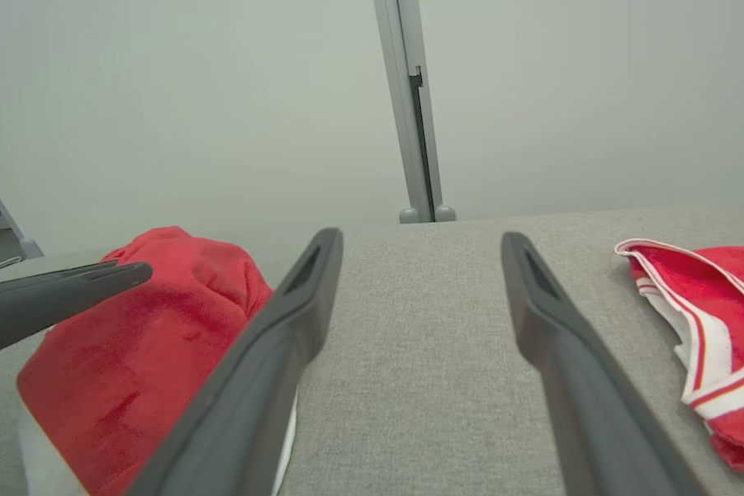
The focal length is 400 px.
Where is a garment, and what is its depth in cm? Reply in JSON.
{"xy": [148, 323], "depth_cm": 21.8}
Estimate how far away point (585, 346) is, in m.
0.07
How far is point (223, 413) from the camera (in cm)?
6.0
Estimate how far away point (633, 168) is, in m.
0.69
